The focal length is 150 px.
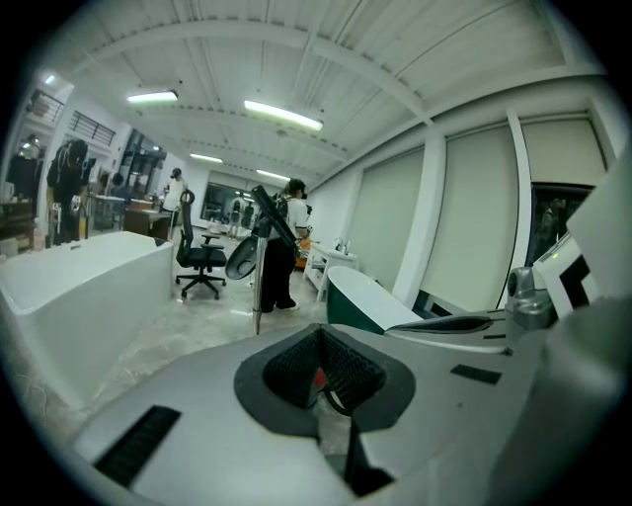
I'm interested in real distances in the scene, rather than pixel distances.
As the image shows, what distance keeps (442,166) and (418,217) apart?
0.697 metres

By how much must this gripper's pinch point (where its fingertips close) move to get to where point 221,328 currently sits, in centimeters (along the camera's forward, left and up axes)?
(97.8, 85.8, -63.7)

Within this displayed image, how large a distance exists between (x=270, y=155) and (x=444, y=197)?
447.1 cm

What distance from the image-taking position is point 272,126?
7.635ft

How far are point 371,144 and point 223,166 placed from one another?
16.259 feet

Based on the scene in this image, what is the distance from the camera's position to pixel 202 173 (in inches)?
166.32

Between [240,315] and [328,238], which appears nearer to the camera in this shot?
[240,315]

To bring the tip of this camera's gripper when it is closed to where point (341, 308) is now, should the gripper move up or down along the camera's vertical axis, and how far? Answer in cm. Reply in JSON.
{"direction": "down", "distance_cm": 45.0}

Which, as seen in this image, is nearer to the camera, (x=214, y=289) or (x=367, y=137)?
(x=214, y=289)

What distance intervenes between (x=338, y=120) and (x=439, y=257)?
2482mm

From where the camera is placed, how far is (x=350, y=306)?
1.127 meters

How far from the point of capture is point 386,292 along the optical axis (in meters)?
1.509

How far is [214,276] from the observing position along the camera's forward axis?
6.459ft

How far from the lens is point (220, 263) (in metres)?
1.480

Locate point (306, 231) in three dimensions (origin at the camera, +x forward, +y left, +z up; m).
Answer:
(1.558, 0.125, 0.195)

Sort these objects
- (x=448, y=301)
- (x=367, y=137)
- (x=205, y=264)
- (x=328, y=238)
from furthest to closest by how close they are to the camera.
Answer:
(x=328, y=238), (x=367, y=137), (x=205, y=264), (x=448, y=301)

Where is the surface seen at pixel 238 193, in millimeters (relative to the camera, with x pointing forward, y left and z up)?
(4777, 2859, 2040)

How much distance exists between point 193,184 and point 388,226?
248.06 inches

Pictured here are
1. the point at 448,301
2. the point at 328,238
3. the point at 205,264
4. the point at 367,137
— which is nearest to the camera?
the point at 448,301

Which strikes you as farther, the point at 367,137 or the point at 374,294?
the point at 367,137

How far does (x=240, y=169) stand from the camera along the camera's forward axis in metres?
4.566

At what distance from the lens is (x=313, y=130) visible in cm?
241.7

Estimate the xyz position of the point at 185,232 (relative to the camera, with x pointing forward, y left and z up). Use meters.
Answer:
(1.218, 1.358, 0.178)

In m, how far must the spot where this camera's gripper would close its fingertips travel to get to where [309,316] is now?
1.808

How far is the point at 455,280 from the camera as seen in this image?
1.107m

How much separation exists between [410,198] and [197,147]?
19.338ft

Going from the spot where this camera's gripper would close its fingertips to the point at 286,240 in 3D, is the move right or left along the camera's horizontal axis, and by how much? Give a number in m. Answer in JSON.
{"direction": "left", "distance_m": 0.138}
